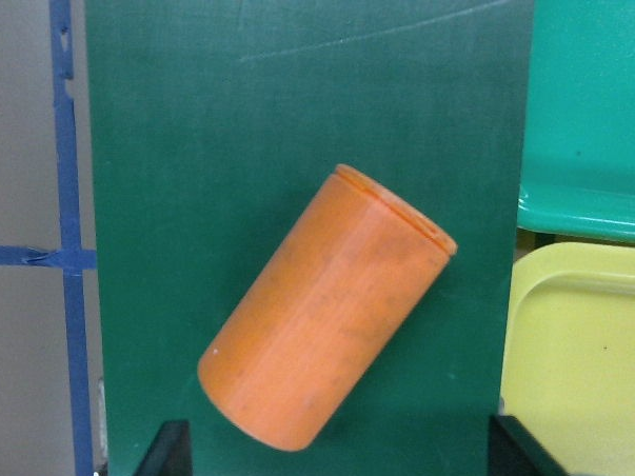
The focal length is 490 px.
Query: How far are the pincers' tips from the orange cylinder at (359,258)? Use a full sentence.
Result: The gap between the jaw tips and the orange cylinder at (359,258) is about 2.4 in.
